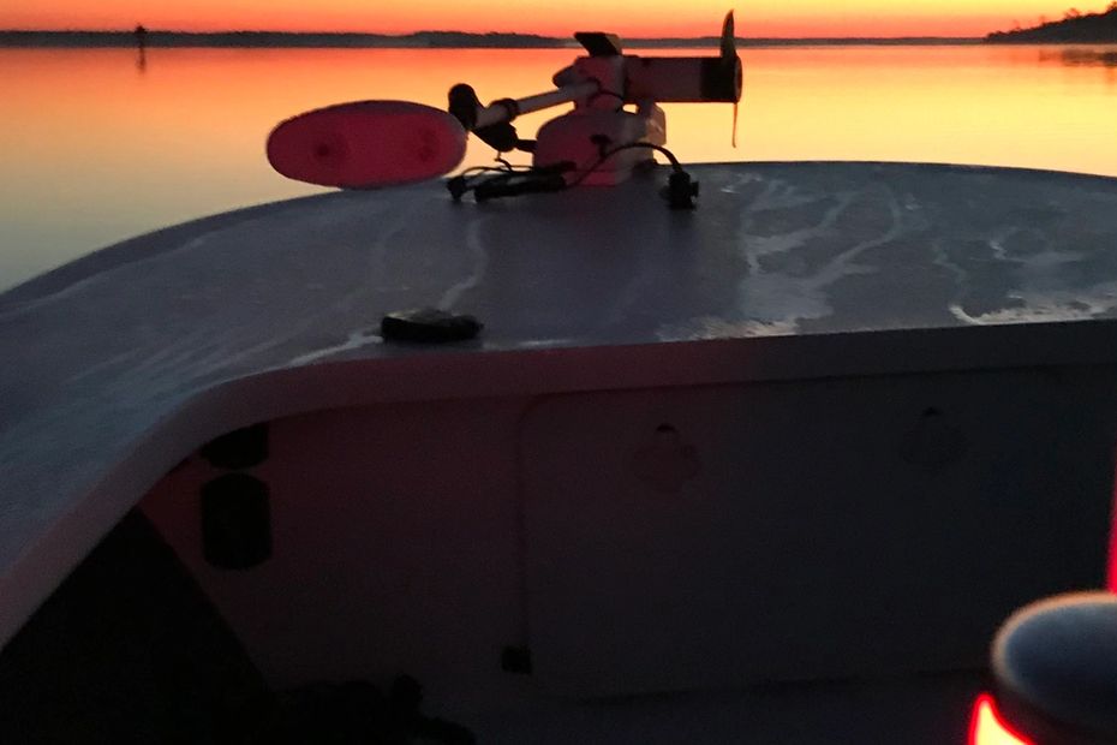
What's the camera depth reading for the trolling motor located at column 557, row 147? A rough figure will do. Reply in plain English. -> Its depth is about 9 ft.
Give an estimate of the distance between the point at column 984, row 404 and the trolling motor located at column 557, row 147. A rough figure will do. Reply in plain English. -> It's about 3 ft.
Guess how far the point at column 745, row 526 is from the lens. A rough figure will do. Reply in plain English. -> Approximately 7 ft.
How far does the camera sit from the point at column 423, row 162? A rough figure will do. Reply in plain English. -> Maybe 6 ft.
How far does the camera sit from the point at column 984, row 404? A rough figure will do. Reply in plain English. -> Around 7 ft.
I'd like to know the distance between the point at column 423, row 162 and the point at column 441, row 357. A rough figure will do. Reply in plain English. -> Approximately 1 ft.
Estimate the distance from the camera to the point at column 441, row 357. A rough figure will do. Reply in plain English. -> Somewhere near 6 ft.
